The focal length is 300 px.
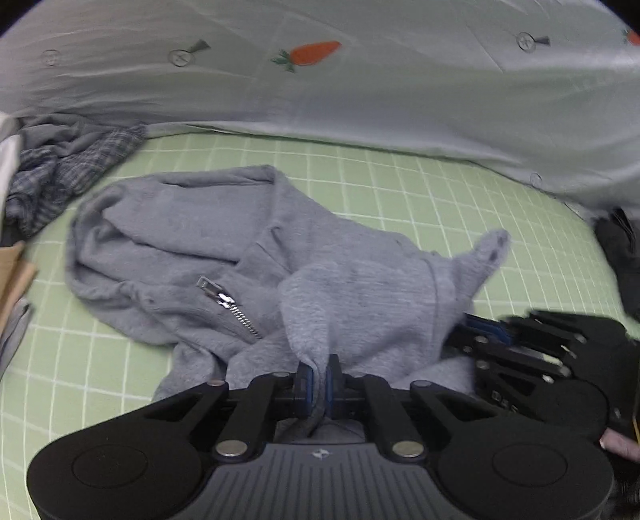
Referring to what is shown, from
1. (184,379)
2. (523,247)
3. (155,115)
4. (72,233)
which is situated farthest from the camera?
(523,247)

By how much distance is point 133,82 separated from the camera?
0.751 ft

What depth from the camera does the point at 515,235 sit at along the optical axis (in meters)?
0.352

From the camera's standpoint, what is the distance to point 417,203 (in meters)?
0.334

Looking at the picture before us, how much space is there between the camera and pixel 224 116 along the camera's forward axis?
12.11 inches

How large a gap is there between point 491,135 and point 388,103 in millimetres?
179

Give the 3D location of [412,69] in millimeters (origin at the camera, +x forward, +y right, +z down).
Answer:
(261, 109, -255)

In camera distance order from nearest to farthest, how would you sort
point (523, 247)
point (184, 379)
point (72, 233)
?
1. point (184, 379)
2. point (72, 233)
3. point (523, 247)

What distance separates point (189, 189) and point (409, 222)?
23.6cm

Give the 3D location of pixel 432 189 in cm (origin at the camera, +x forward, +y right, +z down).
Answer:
(35.4, 14.9, -13.3)

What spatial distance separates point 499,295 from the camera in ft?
0.957

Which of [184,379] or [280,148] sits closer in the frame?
[184,379]

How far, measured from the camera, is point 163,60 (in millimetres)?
215

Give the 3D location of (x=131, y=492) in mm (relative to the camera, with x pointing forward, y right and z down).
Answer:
(40, -36, 39)

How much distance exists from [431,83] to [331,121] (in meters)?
0.137

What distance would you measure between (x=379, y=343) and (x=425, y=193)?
0.870 ft

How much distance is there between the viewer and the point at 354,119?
1.093 feet

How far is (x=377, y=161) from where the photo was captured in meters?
0.357

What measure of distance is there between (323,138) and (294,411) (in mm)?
340

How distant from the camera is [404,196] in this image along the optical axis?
0.335m

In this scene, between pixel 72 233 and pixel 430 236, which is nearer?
pixel 72 233

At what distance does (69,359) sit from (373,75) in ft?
1.378

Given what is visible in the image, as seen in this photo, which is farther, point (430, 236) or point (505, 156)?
point (505, 156)
